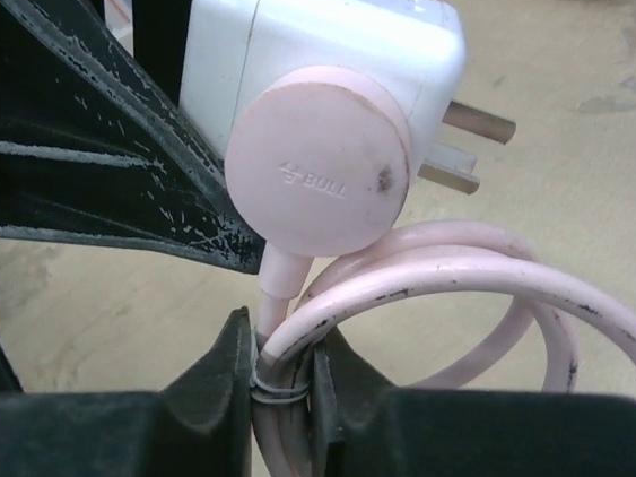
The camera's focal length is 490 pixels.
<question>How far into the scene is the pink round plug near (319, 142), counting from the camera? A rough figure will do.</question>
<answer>9 cm</answer>
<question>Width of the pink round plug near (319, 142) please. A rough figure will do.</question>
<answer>3 cm</answer>
